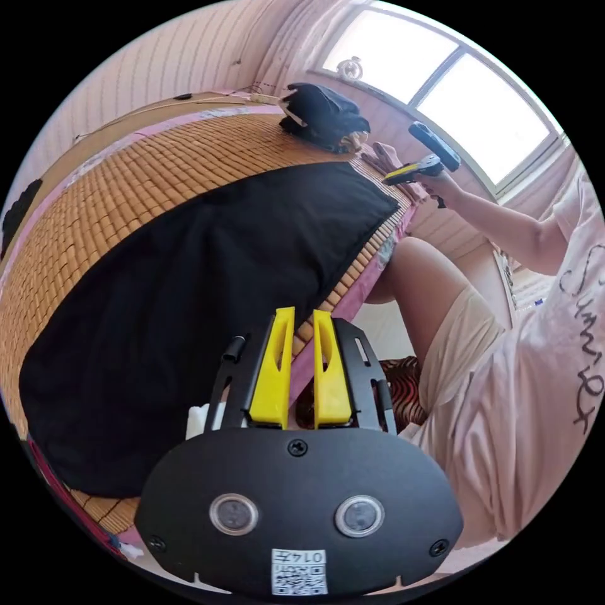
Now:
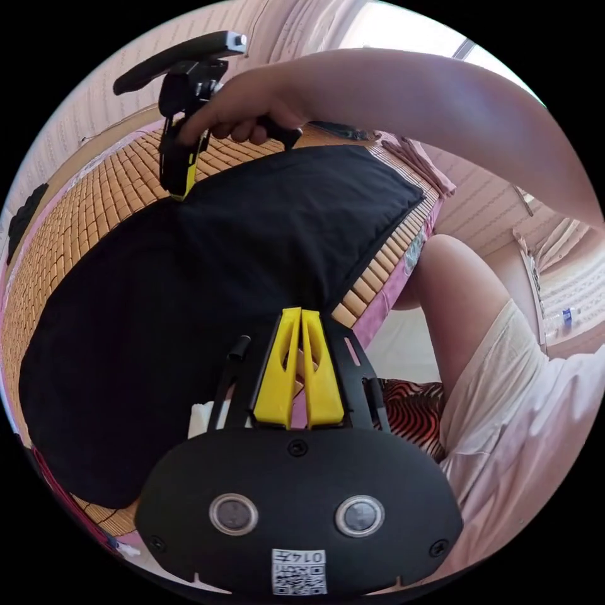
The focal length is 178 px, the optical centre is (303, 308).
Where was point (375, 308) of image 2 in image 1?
[354, 293]
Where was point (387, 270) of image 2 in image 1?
[364, 266]
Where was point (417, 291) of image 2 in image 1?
[391, 284]
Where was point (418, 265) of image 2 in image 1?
[390, 262]
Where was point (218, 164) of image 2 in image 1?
[223, 174]
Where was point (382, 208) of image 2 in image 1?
[363, 218]
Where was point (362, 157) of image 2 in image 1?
[346, 173]
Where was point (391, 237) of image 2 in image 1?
[368, 242]
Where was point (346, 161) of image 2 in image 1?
[332, 176]
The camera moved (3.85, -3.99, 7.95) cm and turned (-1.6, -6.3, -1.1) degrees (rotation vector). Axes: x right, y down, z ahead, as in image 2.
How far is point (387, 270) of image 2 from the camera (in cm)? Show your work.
In image 1: (364, 266)
Lens distortion: too large to triangulate
Depth ≈ 29.3 cm
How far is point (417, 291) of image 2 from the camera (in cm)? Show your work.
In image 1: (391, 284)
Lens distortion: too large to triangulate
Depth ≈ 42.9 cm
